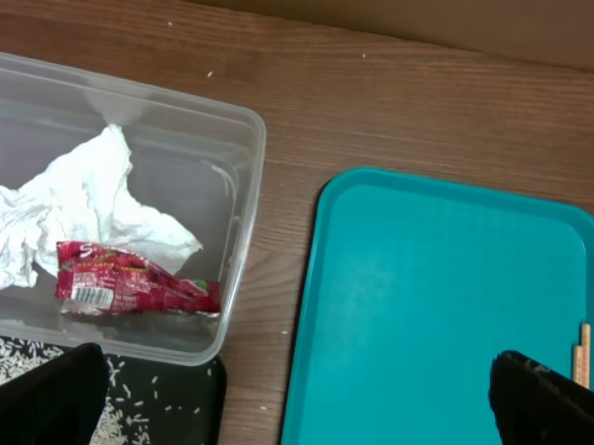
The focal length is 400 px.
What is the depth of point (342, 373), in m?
0.364
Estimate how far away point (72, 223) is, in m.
0.333
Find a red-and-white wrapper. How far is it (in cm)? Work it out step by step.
Location: (110, 282)
Edge pixels: (59, 277), (211, 281)
Size in the image = √((211 − 59)² + (281 − 277)²) = 152 px
Physical size ≈ 12.1 cm
Distance = focal length × physical size ÷ size in the image = 400 × 12.1 ÷ 152 = 31.8 cm
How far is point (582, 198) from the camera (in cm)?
42.9
